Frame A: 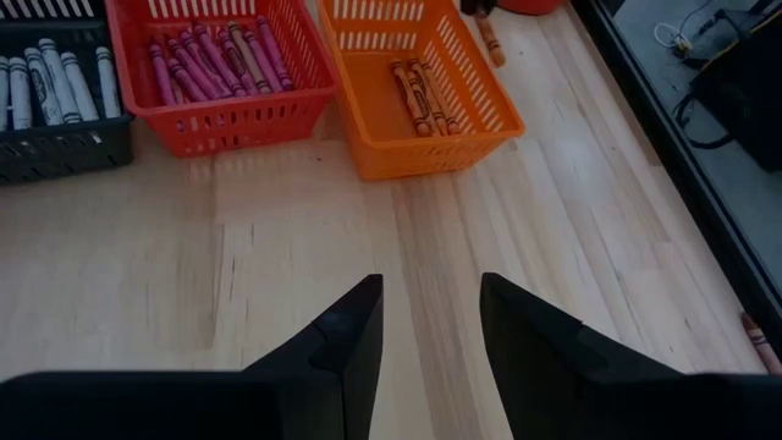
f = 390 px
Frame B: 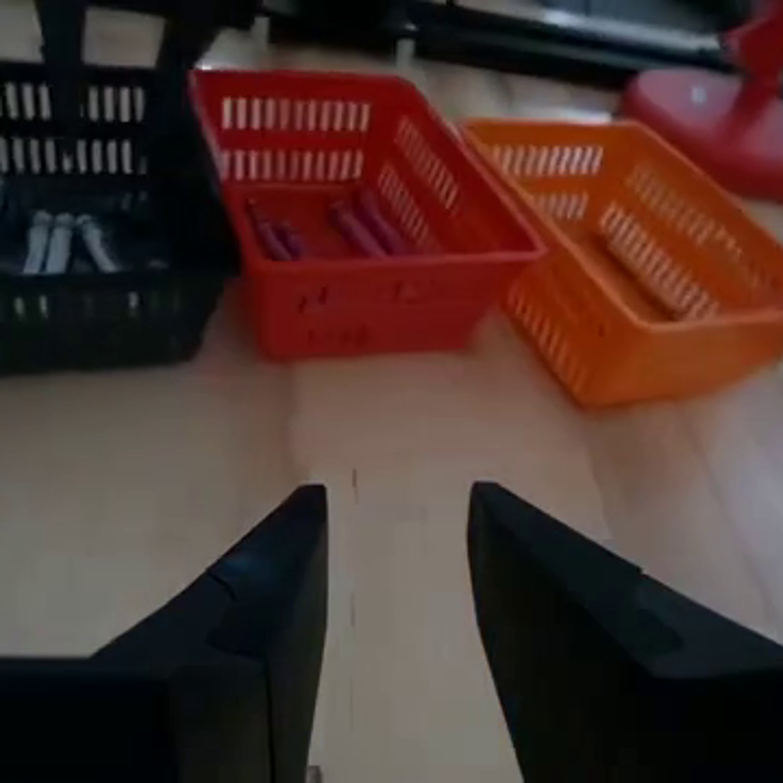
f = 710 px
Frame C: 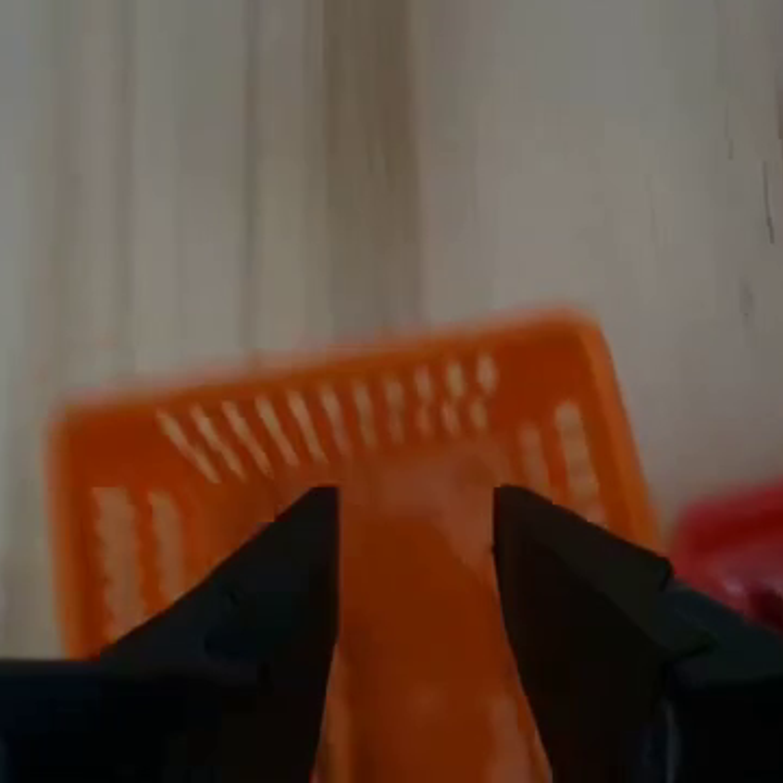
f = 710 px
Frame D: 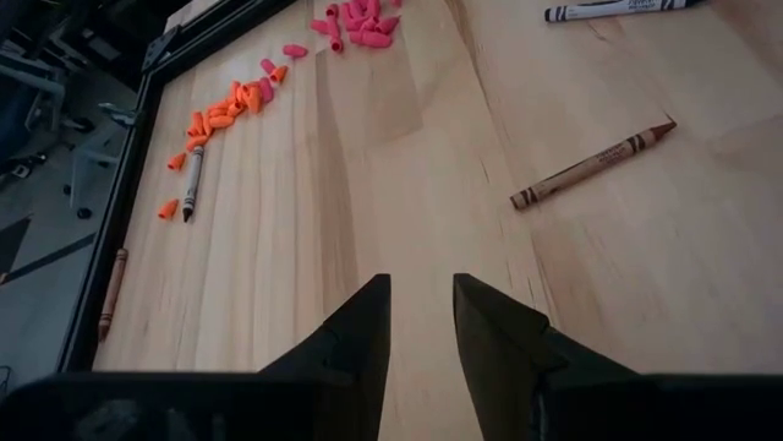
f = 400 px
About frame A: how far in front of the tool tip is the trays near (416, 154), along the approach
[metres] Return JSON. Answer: {"answer_m": 0.151}
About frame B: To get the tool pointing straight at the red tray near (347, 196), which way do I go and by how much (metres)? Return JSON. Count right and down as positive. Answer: {"right_m": -0.004, "down_m": -0.025}
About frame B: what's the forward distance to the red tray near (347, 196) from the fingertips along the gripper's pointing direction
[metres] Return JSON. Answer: {"answer_m": 0.280}
